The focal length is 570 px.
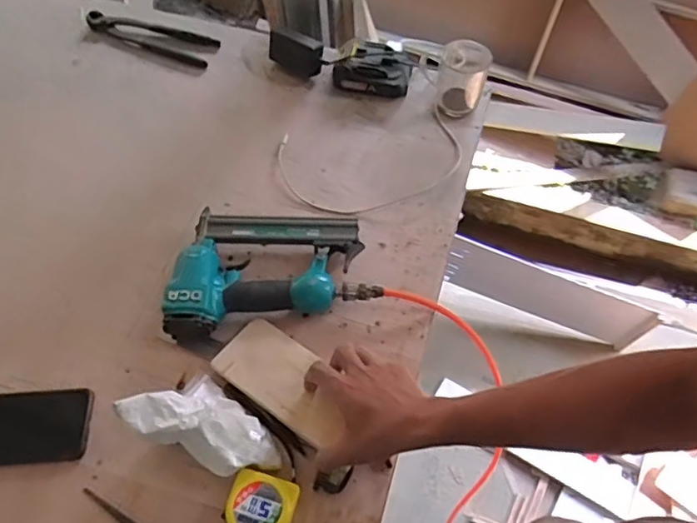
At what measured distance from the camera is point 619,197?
219.8 centimetres

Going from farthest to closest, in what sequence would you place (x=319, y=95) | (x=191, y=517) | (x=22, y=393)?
(x=319, y=95) → (x=22, y=393) → (x=191, y=517)

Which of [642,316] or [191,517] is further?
[642,316]

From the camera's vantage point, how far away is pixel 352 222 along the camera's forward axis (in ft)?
2.491

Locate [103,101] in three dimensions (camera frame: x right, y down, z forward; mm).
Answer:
(-400, -263, 949)

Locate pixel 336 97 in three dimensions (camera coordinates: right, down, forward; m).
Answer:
(-0.018, -0.262, 0.906)

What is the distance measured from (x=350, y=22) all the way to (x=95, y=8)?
45.4 cm

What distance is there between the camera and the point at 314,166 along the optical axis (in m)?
0.836

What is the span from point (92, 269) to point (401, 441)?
0.490 metres

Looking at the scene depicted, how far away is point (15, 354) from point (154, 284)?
0.579 feet

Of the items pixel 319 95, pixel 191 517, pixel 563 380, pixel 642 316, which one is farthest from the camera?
pixel 642 316

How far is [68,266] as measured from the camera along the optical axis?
77.4 cm

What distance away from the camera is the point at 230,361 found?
0.664m

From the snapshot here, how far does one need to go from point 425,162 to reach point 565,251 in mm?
1742

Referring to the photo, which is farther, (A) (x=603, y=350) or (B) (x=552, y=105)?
(B) (x=552, y=105)

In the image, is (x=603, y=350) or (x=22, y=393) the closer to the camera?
(x=22, y=393)

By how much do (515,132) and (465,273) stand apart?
103.6cm

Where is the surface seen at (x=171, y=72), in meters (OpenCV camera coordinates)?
(-0.291, -0.312, 0.952)

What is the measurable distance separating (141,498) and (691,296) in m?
2.232

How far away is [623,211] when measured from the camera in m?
2.134

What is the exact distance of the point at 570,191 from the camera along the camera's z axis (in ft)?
7.360

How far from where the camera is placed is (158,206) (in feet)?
2.714

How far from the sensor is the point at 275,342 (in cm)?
67.8
